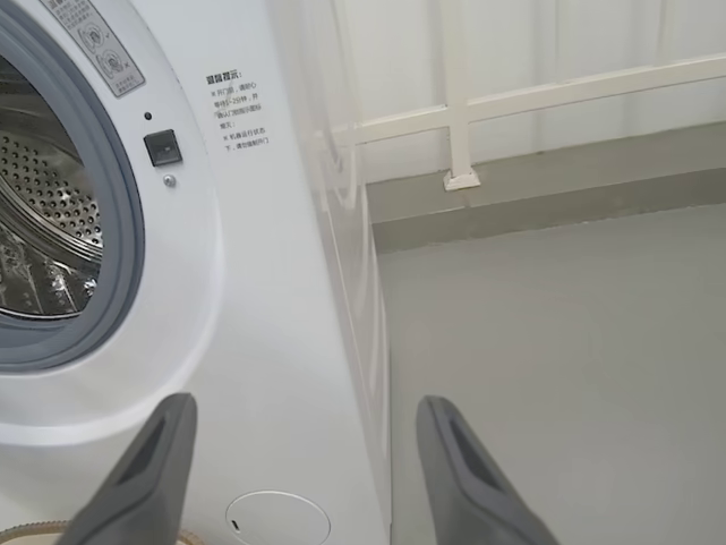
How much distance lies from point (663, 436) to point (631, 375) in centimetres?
11.3

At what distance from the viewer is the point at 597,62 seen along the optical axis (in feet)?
3.699

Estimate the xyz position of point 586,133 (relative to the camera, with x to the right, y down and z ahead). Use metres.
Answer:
(0.471, -0.292, 1.282)

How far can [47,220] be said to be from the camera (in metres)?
0.720

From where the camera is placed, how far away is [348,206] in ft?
1.785

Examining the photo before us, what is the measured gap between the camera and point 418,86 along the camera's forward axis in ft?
3.697

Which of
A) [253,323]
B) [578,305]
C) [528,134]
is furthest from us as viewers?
[528,134]

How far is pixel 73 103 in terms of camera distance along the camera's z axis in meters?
0.347

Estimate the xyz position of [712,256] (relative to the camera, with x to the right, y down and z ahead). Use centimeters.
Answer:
(57.6, -2.2, 99.7)

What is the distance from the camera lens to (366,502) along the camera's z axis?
0.504 metres

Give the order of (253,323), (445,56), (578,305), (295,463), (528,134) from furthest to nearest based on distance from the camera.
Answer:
(528,134), (445,56), (578,305), (295,463), (253,323)

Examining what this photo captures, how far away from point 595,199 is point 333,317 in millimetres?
925

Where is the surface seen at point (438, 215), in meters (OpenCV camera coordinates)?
(0.149, -0.108, 1.159)

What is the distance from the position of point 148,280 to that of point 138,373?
0.098m

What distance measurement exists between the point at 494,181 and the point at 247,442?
919 mm

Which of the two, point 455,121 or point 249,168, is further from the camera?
point 455,121

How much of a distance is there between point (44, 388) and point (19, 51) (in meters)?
0.294

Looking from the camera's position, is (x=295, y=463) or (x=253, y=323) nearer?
(x=253, y=323)

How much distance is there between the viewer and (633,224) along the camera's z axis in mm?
1157

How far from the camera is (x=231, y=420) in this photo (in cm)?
45.8

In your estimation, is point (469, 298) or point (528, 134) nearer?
point (469, 298)

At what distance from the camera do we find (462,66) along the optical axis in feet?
3.561

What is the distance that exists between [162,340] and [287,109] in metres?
0.222
